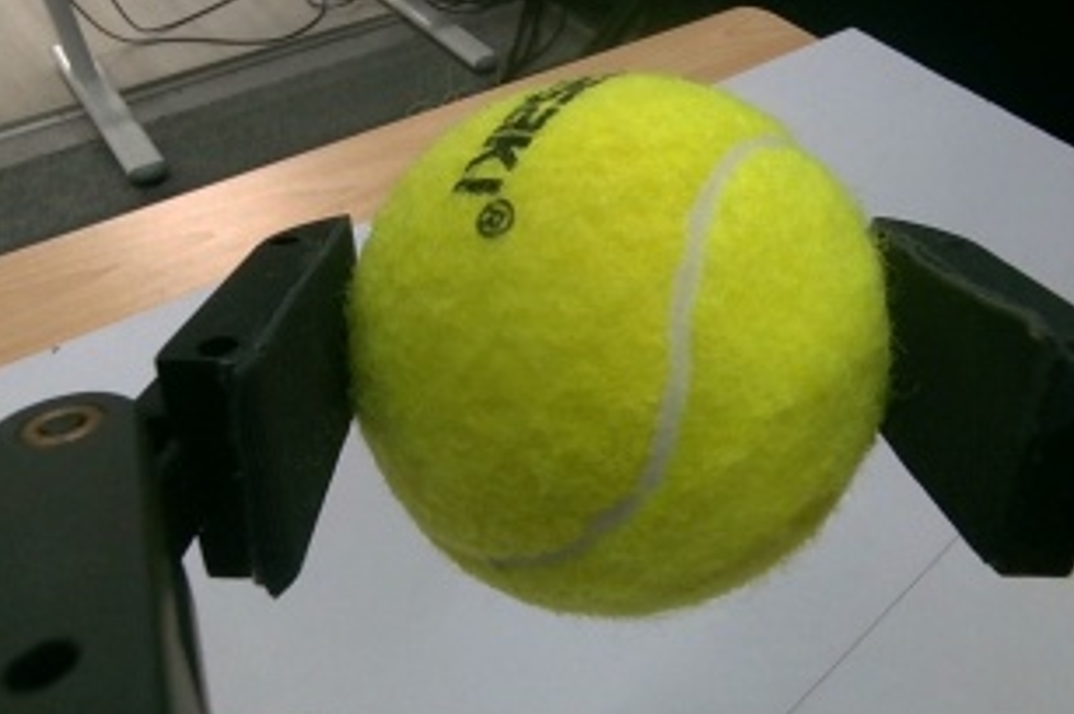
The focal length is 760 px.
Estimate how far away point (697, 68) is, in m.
0.590
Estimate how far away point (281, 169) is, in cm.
46.1
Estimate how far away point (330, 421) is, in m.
0.097
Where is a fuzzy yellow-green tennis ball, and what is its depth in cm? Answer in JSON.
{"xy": [617, 316], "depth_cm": 7.8}
